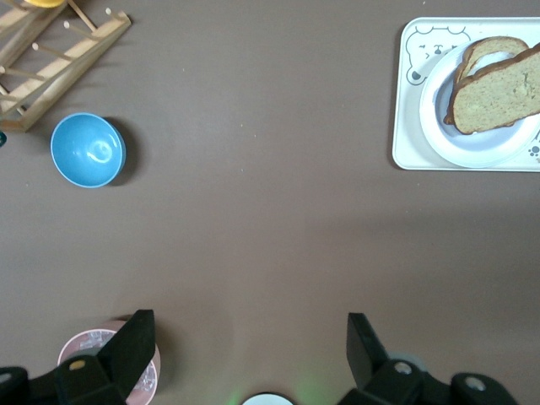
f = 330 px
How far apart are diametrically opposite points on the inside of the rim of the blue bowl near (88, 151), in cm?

About 12 centimetres

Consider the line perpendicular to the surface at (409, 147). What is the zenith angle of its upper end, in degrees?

About 2 deg

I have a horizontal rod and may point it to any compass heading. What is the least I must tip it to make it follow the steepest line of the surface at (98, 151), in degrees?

About 5 deg

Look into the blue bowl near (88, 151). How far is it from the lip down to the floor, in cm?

About 3 centimetres

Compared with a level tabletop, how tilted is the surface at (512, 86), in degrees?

About 27 deg

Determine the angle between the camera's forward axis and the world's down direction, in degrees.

About 10 deg

